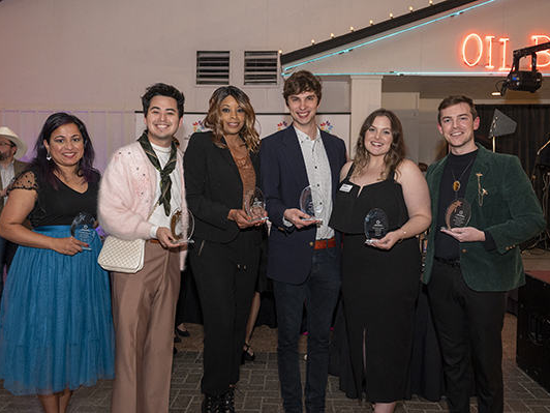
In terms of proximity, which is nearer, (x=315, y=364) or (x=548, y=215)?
(x=315, y=364)

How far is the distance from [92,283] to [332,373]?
195 cm

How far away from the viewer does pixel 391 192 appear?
2.31m

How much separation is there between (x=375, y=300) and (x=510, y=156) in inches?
41.7

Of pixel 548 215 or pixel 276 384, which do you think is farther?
pixel 548 215

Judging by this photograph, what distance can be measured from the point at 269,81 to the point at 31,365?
7.55m

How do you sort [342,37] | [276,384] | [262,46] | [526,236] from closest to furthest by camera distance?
[526,236] < [276,384] < [342,37] < [262,46]

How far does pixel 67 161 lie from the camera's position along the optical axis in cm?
239

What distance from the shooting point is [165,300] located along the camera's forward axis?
2365 mm

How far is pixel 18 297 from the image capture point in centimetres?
229

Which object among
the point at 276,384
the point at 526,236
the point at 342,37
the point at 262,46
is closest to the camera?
the point at 526,236

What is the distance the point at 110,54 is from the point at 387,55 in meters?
5.56

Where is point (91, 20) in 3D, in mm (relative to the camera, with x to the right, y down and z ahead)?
(-3793, -3845, 9007)

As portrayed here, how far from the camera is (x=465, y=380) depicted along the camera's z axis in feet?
8.11

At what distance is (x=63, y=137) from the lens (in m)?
2.37

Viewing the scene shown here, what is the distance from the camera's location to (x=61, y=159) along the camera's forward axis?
2384 mm

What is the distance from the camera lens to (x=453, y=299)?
2.42 metres

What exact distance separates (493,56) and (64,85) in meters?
8.19

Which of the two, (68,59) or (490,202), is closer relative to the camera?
(490,202)

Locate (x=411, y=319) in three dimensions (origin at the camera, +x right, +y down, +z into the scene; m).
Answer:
(0.74, 0.61, 2.38)

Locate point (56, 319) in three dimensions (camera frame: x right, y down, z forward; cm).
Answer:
(-116, 60, 230)

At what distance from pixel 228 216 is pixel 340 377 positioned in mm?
1572

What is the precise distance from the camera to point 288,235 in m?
2.43
